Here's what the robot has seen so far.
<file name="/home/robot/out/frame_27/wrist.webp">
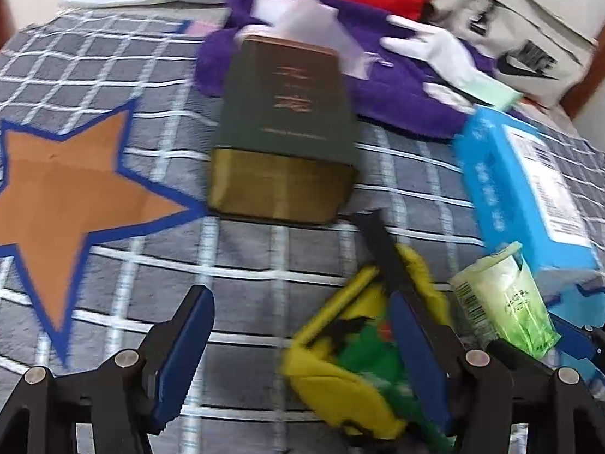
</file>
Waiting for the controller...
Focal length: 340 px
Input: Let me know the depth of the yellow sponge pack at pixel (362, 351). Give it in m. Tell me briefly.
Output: Roughly 0.149 metres from the viewpoint.
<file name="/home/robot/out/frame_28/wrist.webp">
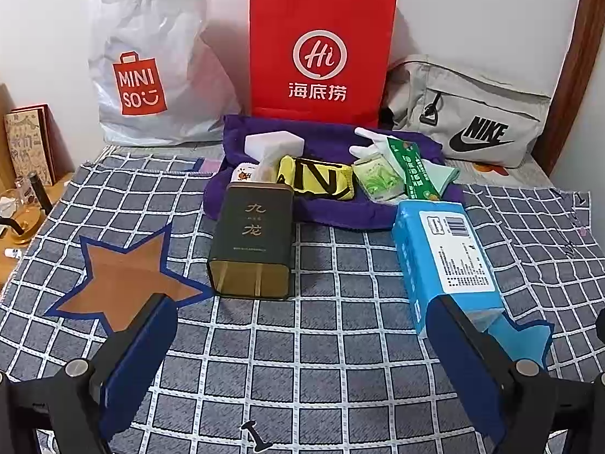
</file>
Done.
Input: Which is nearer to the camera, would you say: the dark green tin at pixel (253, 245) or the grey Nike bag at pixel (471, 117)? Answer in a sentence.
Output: Pretty sure it's the dark green tin.
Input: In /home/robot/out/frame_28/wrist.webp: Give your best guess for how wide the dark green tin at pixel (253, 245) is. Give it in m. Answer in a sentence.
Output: I'd put it at 0.080 metres.
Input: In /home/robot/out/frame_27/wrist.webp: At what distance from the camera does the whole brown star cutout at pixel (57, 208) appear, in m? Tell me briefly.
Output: Depth: 0.171 metres.
